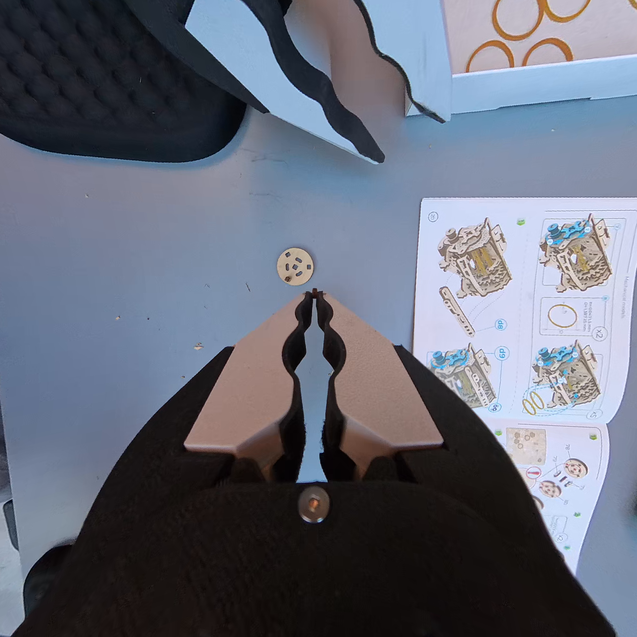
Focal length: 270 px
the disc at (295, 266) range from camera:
190 mm
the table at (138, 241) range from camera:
195 mm
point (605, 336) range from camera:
182 mm
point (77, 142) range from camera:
171 mm
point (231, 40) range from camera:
101 mm
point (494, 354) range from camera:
188 mm
